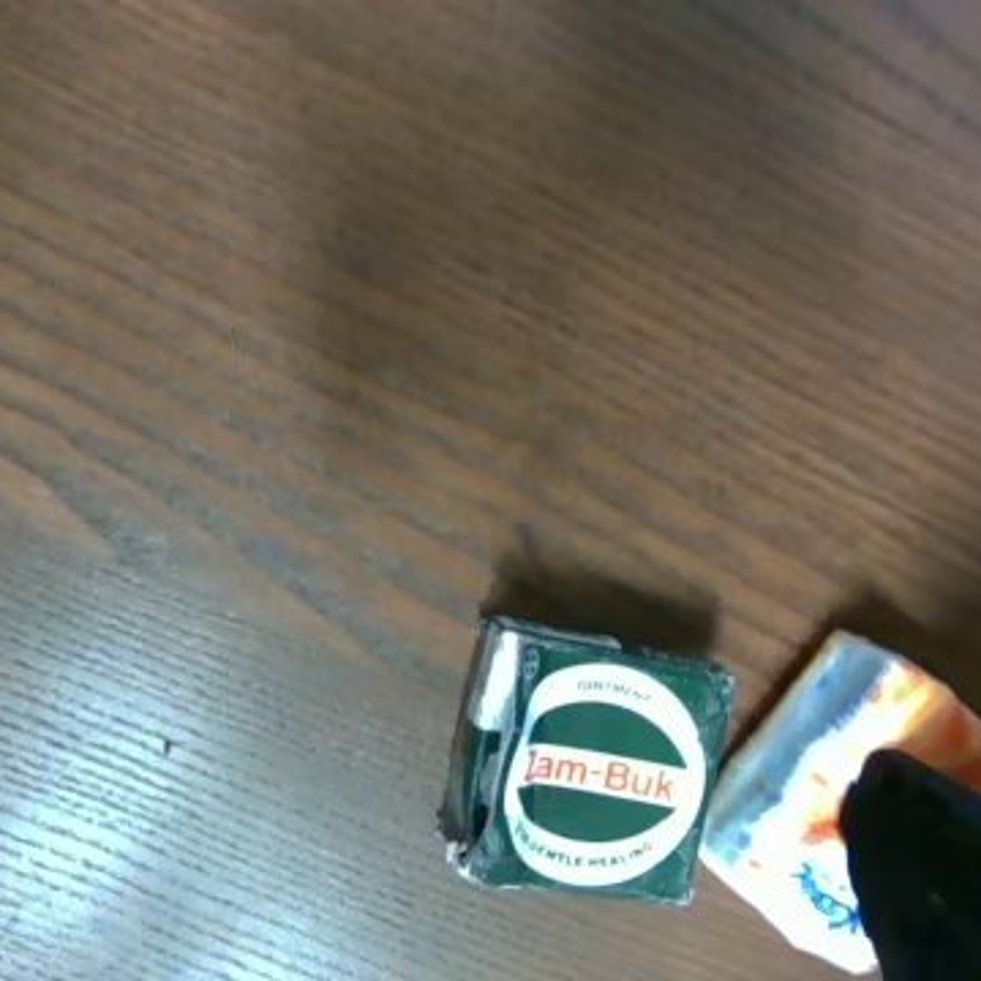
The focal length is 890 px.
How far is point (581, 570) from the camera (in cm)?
24.3
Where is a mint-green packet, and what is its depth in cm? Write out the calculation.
Pixel: (595, 720)
Edges: (457, 743), (708, 794)
Apparent span = √((708 - 457)² + (794 - 743)²) = 256 px
Physical span ≈ 6.4 cm
Depth = focal length · physical span / apparent span = 890 · 6.4 / 256 = 22.2 cm
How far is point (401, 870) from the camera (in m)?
0.243
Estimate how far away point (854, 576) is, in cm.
25.0
